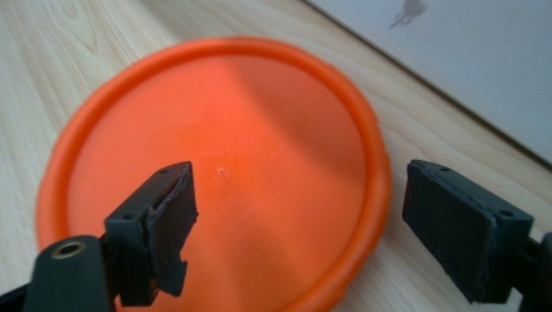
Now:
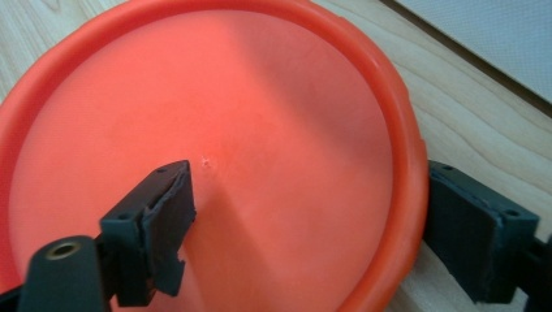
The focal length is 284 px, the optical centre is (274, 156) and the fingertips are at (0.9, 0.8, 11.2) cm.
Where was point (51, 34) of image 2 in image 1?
[89, 69]
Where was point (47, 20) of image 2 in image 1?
[86, 58]
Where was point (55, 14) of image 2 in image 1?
[92, 54]
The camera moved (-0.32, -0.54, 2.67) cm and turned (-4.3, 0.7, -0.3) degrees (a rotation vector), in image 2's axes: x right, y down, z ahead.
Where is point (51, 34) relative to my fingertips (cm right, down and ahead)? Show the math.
In image 1: (89, 69)
Lens distortion: small
With the camera's turn undone = (89, 69) rotated by (4.3, -0.7, 0.3) degrees = (80, 43)
Shift in x = 80 - 51 = 29 px
Pixels from centre = 80 - 274 = -194 px
Depth = (focal length · move right - pixels from centre · move ahead) / shift = (284 · (-0.32) - (-194) · 2.67) / 29 = (-90.88 - (-517.98)) / 29 = 427.1 / 29 = 14.7 cm
Right of the camera ≈ -11.7 cm
Down from the camera ≈ -6.4 cm
From the fingertips = (right, down, depth) - fingertips = (-11.7, -6.4, 14.7) - (0.9, 0.8, 11.2) = (-12.6, -7.2, 3.5) cm
Between the fingers? no
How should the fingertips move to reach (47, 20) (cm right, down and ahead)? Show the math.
In image 1: (86, 58)
Lens distortion: small
With the camera's turn undone = (86, 58) rotated by (4.3, -0.7, 0.3) degrees = (76, 31)
Shift in x = 76 - 47 = 29 px
Pixels from centre = 76 - 274 = -198 px
Depth = (focal length · move right - pixels from centre · move ahead) / shift = (284 · (-0.32) - (-198) · 2.67) / 29 = (-90.88 - (-528.66)) / 29 = 437.78 / 29 = 15.1 cm
Right of the camera ≈ -12.2 cm
Down from the camera ≈ -7.4 cm
From the fingertips = (right, down, depth) - fingertips = (-12.2, -7.4, 15.1) - (0.9, 0.8, 11.2) = (-13.1, -8.2, 3.9) cm
Between the fingers? no
